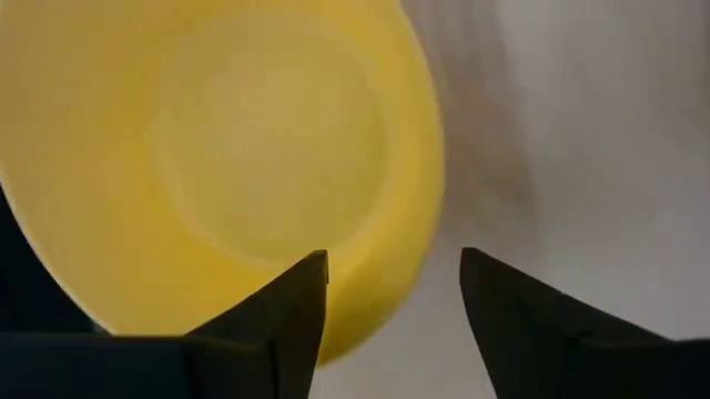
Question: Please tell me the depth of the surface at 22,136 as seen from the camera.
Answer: 4.5 inches.

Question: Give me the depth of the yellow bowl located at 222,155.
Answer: 5.3 inches.

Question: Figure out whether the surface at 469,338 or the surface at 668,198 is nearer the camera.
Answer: The surface at 668,198.

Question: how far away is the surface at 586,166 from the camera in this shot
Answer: 3.9 inches.

